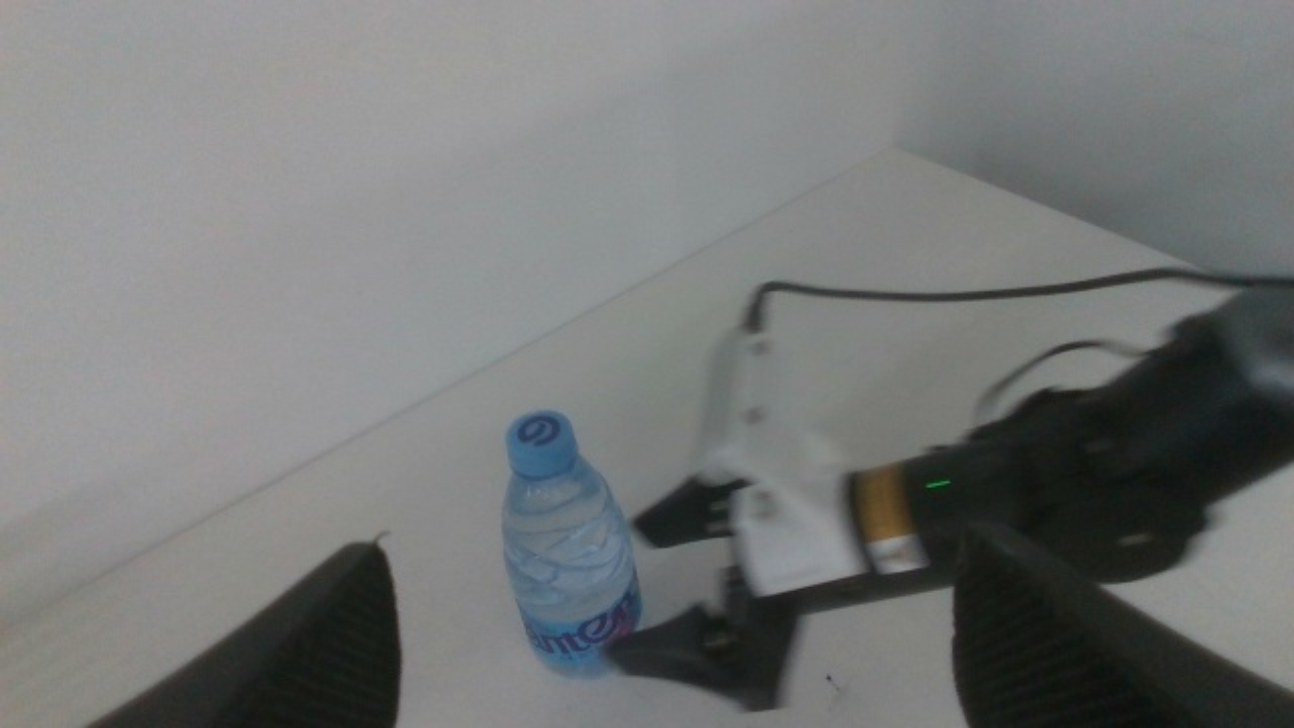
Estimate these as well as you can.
Give your best guess for how wide the bottle is.
a. 65 mm
b. 106 mm
Answer: a. 65 mm
